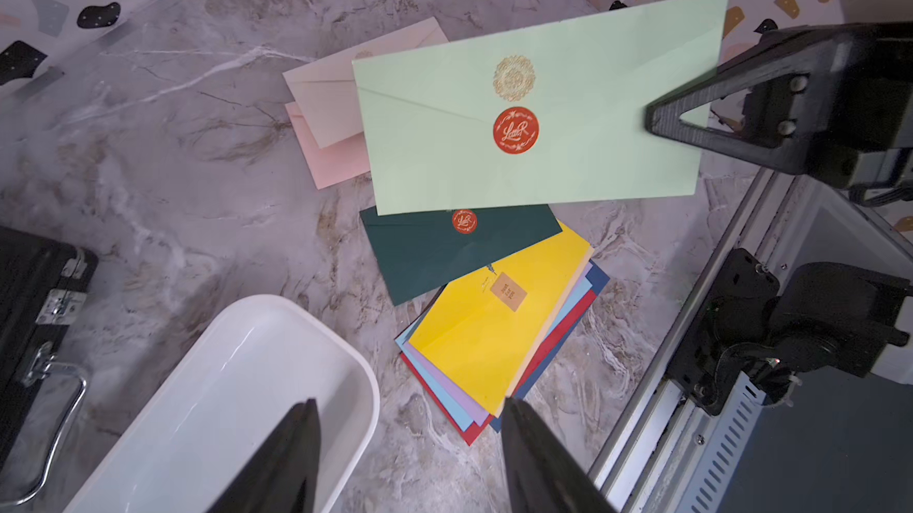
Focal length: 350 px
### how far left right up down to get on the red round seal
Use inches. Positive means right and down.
(2.7, -1.4)

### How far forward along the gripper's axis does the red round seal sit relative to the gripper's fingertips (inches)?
6.6

